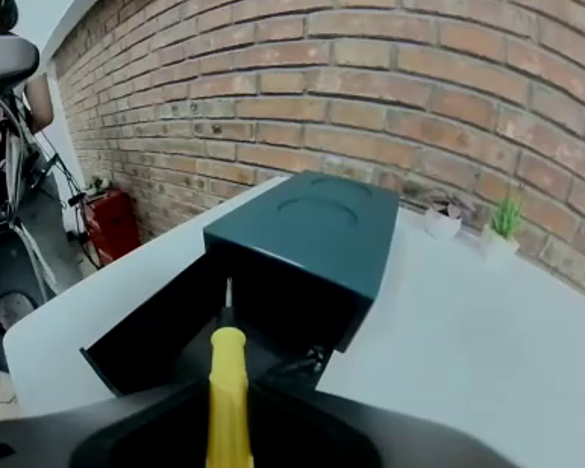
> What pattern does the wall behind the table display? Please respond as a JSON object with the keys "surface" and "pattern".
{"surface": "wall", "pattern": "rows of staggered bricks separated by mortar lines"}
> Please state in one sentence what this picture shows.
A gripper holds a yellow-handled tool with a thin metal tip in front of a dark box with an open drawer on a white table.
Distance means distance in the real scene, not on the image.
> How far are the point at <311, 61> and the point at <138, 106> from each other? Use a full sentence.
The actual distance between the point at <311, 61> and the point at <138, 106> is close to 25.8 inches.
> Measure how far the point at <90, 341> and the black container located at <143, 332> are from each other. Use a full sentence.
Taking depth into account, the point at <90, 341> and the black container located at <143, 332> are 2.7 inches apart.
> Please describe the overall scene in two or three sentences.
A dark box with its drawer pulled open rests on a white table beside a wall, with two small potted plants behind it. In the foreground, a dark gripper holds a yellow-handled tool with a pointed metal tip. A red object and some equipment with cables are visible in the background on the left.
